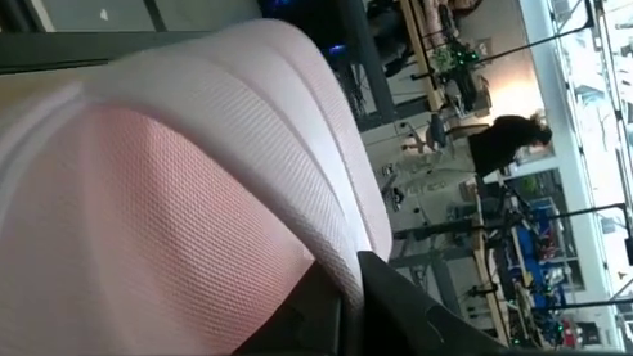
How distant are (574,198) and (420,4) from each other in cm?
266.7

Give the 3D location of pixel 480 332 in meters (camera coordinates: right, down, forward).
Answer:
(0.025, 0.024, 0.063)

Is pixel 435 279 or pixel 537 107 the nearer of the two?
pixel 435 279

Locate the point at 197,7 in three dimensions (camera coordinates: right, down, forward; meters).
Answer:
(-0.612, -0.877, 2.174)

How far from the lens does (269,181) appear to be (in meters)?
0.085

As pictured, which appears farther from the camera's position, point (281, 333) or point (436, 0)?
point (436, 0)

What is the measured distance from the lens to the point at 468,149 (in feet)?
13.864

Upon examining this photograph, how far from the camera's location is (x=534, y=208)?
430.9 cm

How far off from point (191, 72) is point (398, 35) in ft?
10.499

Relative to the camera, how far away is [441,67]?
307.4cm

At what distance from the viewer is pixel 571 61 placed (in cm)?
414.7

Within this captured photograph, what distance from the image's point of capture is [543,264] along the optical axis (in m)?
4.224

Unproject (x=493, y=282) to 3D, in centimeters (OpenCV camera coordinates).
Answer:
(155.8, 92.0, 363.6)

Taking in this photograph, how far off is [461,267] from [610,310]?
1819 mm

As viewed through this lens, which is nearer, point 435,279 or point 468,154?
point 435,279

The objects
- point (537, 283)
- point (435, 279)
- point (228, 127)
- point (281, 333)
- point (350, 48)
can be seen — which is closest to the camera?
point (281, 333)

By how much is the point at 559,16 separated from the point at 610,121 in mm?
1148

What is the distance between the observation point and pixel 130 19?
1718mm

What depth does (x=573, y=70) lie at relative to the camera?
4.159 m

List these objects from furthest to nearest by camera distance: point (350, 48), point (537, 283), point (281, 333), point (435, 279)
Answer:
point (537, 283)
point (435, 279)
point (350, 48)
point (281, 333)

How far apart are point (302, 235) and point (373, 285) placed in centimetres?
1.8

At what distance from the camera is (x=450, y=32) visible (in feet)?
10.166

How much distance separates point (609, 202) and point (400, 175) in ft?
6.879
